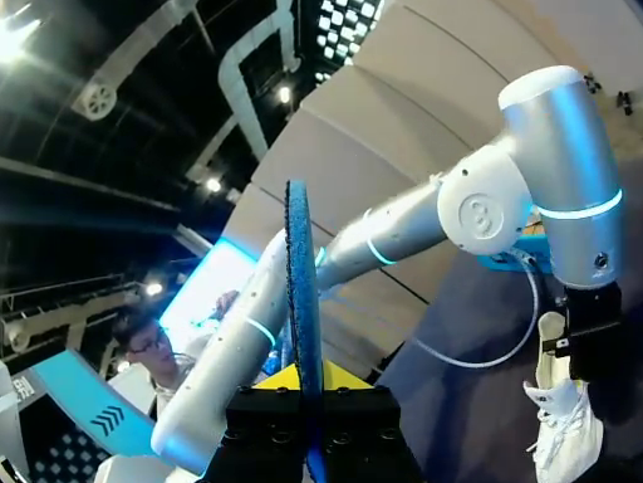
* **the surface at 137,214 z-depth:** 16.3 feet.
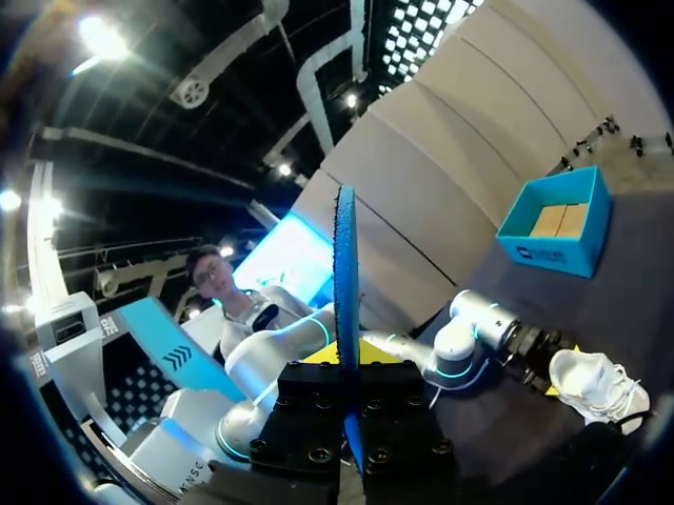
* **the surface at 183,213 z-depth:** 13.2 feet.
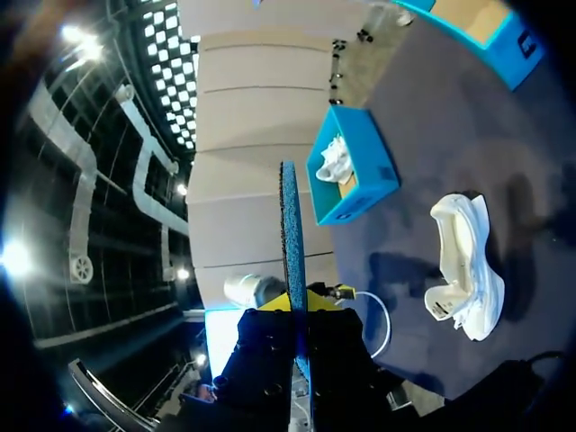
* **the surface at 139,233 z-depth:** 12.3 feet.
